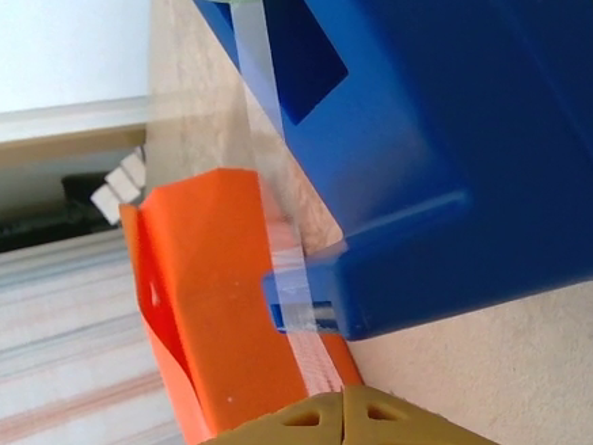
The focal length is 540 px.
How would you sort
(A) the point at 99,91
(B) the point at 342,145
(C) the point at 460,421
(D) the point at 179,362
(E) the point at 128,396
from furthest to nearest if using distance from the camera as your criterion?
(E) the point at 128,396, (A) the point at 99,91, (D) the point at 179,362, (C) the point at 460,421, (B) the point at 342,145

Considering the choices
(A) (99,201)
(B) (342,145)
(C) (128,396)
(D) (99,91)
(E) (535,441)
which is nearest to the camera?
(B) (342,145)

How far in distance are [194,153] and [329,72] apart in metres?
0.367

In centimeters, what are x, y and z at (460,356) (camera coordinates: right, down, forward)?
(5.4, 4.4, 17.1)

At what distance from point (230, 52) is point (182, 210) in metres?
0.153

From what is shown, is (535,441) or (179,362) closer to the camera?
(535,441)

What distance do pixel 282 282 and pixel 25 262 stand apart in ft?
3.091

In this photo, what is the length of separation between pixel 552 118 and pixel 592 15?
0.073ft

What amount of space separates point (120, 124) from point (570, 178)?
71.9cm

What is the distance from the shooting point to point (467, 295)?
3.26 inches

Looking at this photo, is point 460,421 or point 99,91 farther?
point 99,91

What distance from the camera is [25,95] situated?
2.062 feet

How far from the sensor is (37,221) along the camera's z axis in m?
3.724

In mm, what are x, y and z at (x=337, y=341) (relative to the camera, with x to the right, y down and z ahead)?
(20, 57, 256)

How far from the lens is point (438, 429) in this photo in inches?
2.91

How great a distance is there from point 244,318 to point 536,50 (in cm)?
18.7

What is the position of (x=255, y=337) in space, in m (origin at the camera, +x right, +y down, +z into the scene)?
(-0.018, 0.052, 0.243)

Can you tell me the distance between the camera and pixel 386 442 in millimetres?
71

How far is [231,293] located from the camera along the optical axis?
25.2 centimetres

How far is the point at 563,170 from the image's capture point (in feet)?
0.286

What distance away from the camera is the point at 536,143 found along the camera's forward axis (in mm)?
86

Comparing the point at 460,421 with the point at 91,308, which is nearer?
the point at 460,421

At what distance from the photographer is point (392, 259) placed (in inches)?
3.17
